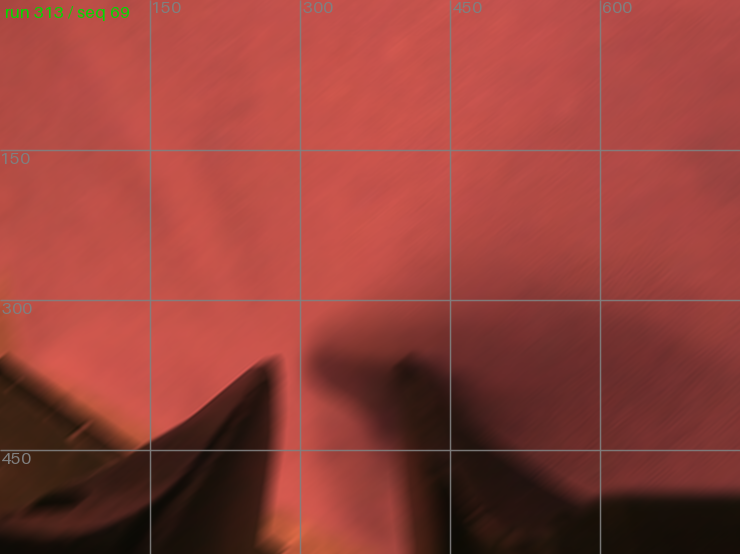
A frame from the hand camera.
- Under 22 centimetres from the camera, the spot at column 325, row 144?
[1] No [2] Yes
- 2
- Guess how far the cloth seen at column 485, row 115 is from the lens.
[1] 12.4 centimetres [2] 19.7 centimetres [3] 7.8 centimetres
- 1
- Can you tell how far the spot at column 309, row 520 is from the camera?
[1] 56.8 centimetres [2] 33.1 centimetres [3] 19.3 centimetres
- 3
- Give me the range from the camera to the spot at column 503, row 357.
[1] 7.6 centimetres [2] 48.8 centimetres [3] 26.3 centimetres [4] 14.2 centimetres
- 4
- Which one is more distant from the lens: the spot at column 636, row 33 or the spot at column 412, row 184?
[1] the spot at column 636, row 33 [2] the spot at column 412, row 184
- 2
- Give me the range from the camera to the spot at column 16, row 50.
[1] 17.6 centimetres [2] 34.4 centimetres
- 1
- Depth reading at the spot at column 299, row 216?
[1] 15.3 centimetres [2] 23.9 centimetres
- 1
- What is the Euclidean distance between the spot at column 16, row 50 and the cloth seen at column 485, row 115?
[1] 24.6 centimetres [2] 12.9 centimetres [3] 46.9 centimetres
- 2
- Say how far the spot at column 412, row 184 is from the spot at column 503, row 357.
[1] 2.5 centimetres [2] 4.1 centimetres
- 2
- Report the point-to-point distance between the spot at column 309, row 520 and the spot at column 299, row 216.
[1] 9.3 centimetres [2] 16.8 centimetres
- 1
